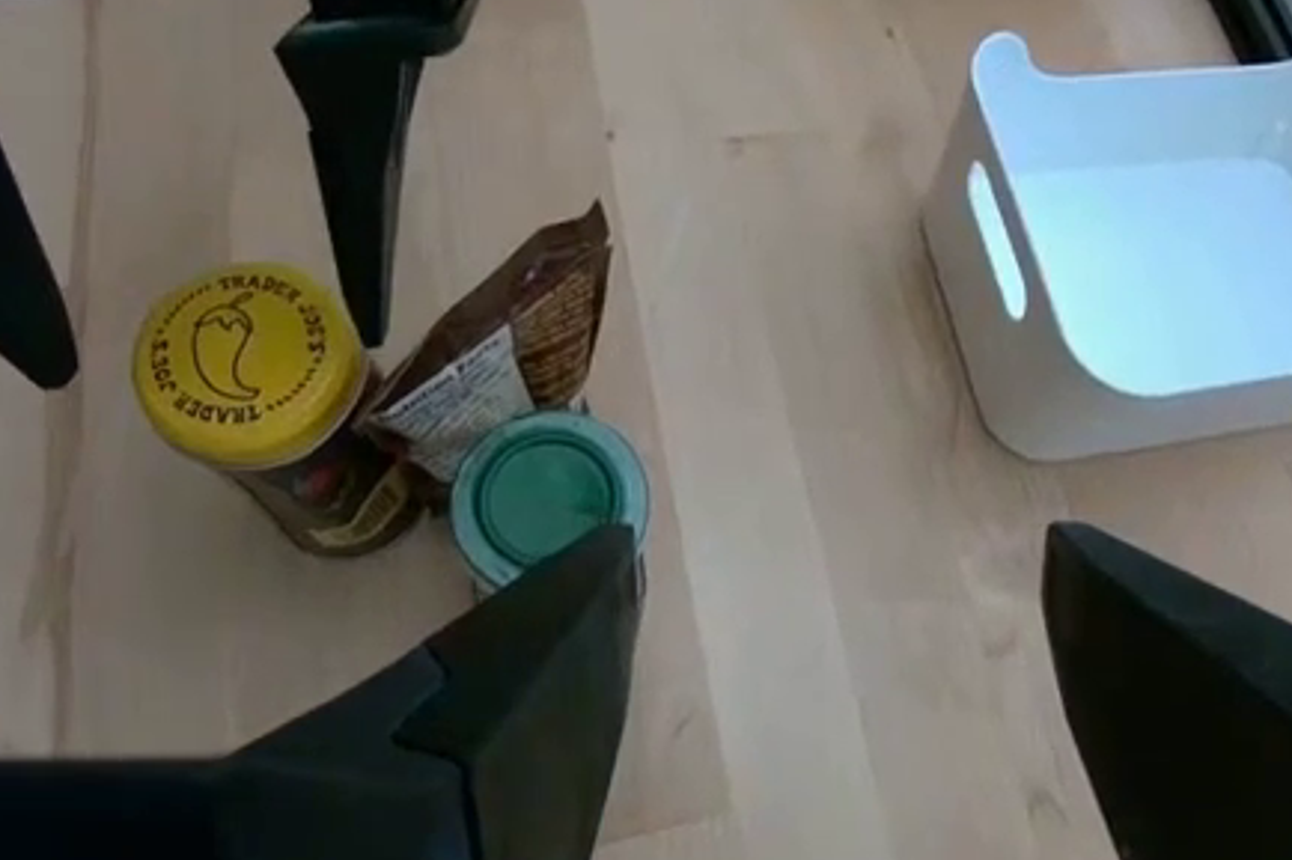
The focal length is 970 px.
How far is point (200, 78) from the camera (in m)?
0.37
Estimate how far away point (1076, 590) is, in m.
0.10
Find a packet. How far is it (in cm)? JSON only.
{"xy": [492, 367], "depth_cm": 23.7}
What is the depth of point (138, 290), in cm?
33.3
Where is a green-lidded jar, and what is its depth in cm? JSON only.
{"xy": [552, 480], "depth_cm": 21.8}
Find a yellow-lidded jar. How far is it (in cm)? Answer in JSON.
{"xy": [254, 379], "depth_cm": 21.6}
